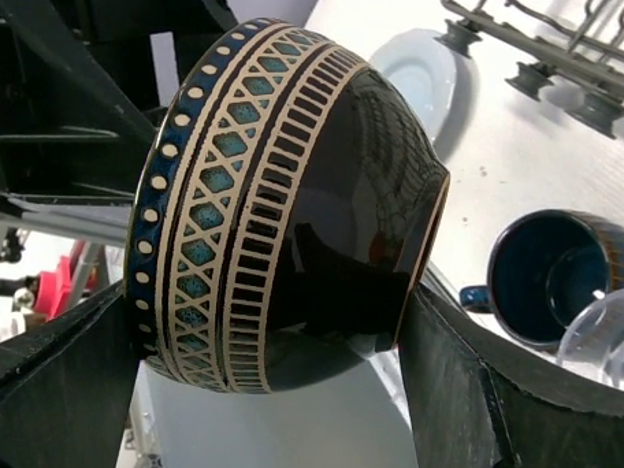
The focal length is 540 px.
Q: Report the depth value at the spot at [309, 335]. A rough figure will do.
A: Around 127 millimeters.
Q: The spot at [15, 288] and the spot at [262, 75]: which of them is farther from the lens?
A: It would be the spot at [15, 288].
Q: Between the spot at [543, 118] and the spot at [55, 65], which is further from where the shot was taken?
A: The spot at [543, 118] is farther.
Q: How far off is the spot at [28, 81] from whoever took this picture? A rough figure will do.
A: About 187 millimeters from the camera.
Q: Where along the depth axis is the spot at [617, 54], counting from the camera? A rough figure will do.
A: About 356 millimeters from the camera.
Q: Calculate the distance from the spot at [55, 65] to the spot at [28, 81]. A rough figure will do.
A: 29 millimeters
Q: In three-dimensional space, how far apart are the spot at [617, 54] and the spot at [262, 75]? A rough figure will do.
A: Close to 327 millimeters.
